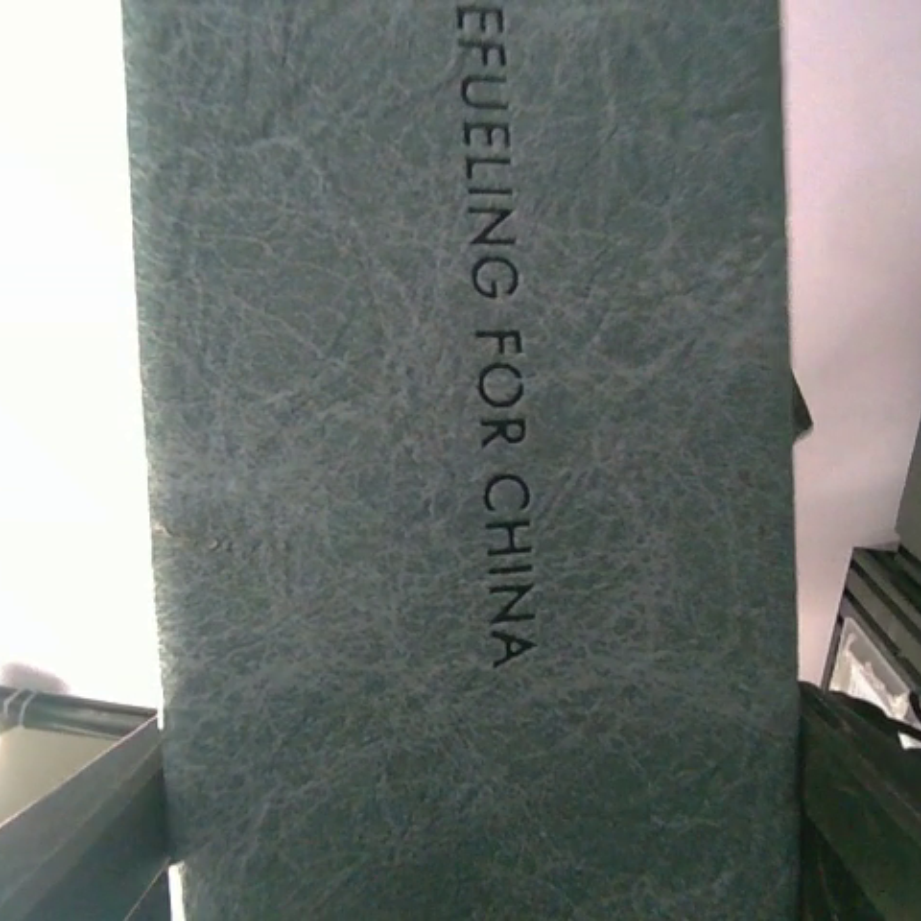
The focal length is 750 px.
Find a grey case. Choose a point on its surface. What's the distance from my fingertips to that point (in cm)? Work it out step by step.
Where the fingertips would meet: at (499, 724), depth ≈ 9.6 cm
Grey case: at (471, 394), depth ≈ 8.3 cm
Ahead = object depth − fingertip depth = 8.3 − 9.6 = -1.3 cm
Right of the fingertips ≈ -0.4 cm
Down from the fingertips ≈ -4.1 cm
Straight-line distance = √(ahead² + right² + down²) = √((-1.3)² + (-0.4)² + (-4.1)²) = 4.3 cm
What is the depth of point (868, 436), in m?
0.70
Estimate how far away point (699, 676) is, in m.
0.09
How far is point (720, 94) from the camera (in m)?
0.09
